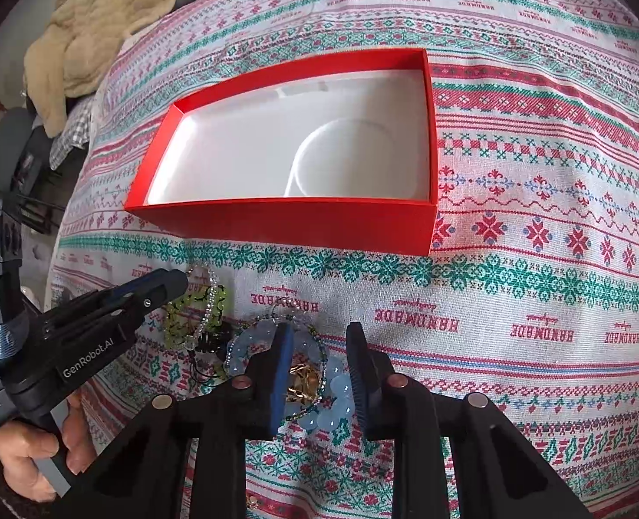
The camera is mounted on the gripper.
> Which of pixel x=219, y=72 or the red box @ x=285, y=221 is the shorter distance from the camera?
The red box @ x=285, y=221.
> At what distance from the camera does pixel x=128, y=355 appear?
Approx. 17.8 cm.
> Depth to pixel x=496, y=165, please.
Approx. 12.3 cm.
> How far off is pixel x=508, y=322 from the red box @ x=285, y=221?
Approx. 11.6 cm.
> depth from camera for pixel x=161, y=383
Approx. 15.9 cm.
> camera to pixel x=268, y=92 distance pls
Approx. 14.1 cm.
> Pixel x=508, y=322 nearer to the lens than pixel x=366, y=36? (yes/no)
Yes.
